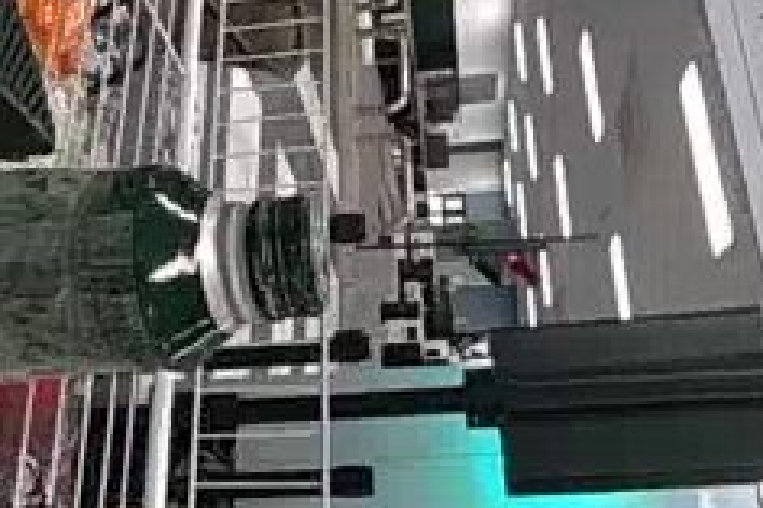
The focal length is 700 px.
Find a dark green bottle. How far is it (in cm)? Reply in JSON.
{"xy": [53, 273], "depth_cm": 19.6}
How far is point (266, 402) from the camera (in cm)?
134.6
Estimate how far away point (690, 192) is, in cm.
441.1
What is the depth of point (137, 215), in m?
0.196
